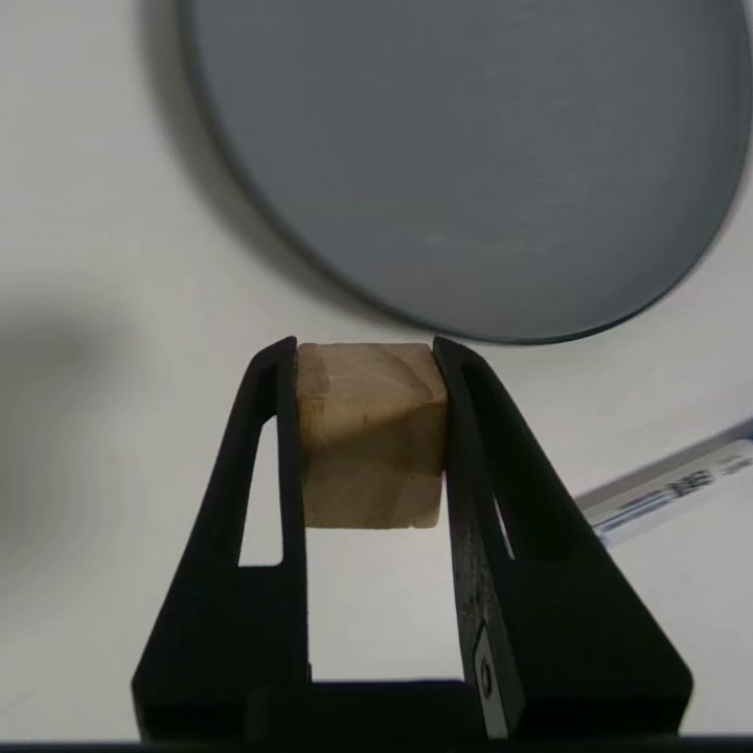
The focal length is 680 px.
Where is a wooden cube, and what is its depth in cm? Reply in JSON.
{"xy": [354, 453], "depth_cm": 11.1}
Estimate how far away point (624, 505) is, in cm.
25.8
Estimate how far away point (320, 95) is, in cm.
24.2
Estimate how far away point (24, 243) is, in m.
0.220
